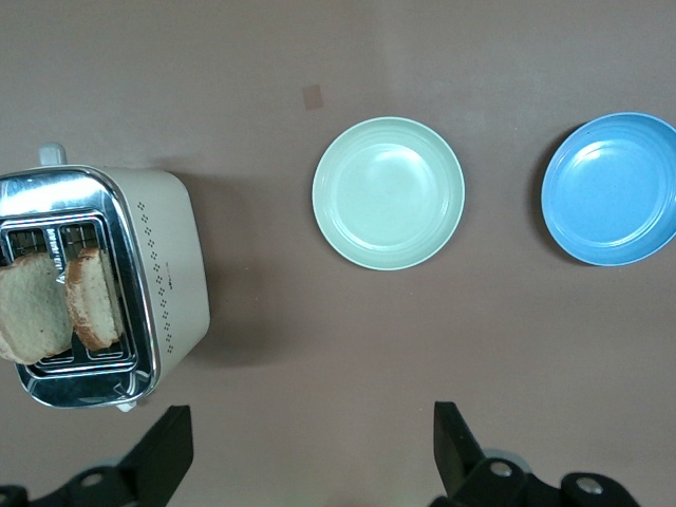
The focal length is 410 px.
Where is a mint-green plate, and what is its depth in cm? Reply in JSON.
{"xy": [388, 189], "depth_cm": 54.8}
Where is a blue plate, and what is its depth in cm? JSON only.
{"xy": [608, 187], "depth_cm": 53.8}
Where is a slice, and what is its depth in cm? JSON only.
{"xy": [36, 327], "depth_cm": 40.0}
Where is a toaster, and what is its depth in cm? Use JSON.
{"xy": [61, 208], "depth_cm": 38.8}
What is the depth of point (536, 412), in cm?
61.1
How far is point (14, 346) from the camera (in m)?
0.379
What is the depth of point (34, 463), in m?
0.647
